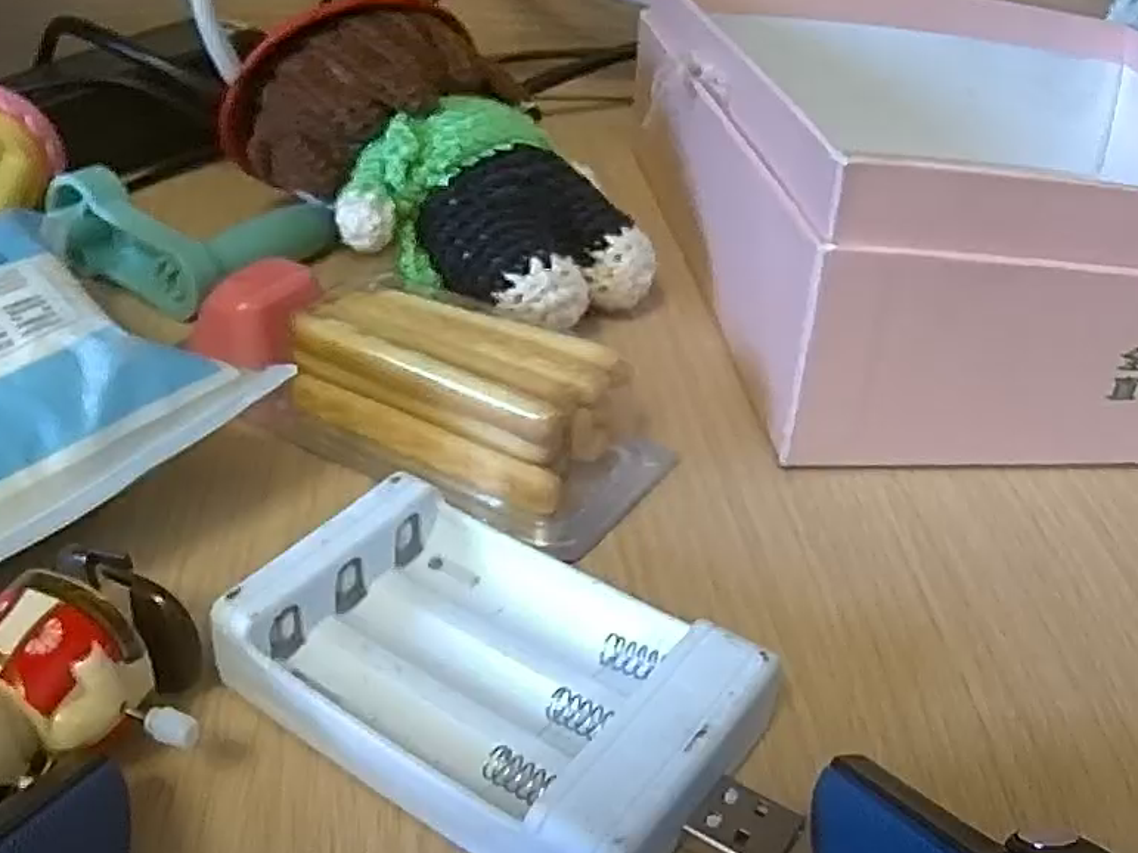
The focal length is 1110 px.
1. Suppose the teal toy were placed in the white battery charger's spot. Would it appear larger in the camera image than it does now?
yes
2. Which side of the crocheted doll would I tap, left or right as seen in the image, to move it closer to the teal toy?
right
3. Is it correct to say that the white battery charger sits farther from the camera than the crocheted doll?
no
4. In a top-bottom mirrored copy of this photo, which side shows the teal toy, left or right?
left
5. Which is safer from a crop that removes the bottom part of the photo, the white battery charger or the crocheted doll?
the crocheted doll
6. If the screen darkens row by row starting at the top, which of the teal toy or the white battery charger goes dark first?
the teal toy
